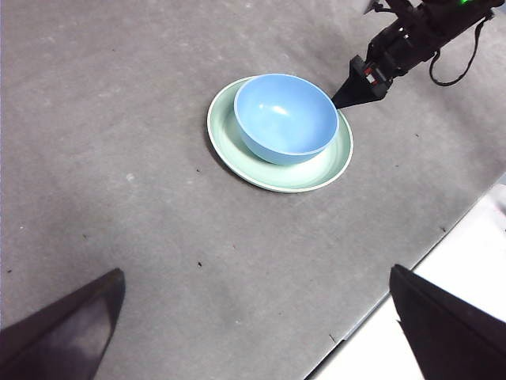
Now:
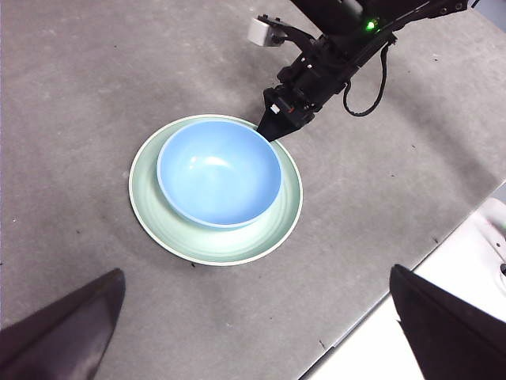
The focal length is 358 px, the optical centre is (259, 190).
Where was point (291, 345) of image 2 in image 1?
[301, 340]
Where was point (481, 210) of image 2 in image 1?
[489, 196]
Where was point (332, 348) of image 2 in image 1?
[343, 341]
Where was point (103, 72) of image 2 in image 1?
[103, 76]
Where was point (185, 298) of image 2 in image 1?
[193, 297]
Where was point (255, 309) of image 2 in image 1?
[264, 306]
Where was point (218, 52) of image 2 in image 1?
[216, 51]
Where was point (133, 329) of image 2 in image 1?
[142, 330]
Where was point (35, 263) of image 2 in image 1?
[43, 268]
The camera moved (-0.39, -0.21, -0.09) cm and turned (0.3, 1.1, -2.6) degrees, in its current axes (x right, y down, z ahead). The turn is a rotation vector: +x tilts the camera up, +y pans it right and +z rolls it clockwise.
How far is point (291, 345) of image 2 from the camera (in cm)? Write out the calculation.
In image 1: (301, 340)
Lens distortion: small
Corrected for the turn = (301, 340) rotated by (-0.3, -1.1, 2.6) degrees = (287, 344)
Disparity in x = 287 − 291 = -4 px, too small to triangulate
Estimated depth ≈ 36.6 cm
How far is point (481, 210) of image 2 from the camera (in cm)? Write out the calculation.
In image 1: (489, 196)
Lens distortion: small
Corrected for the turn = (489, 196) rotated by (-0.3, -1.1, 2.6) degrees = (479, 208)
Disparity in x = 479 − 481 = -2 px, too small to triangulate
Estimated depth ≈ 52.4 cm
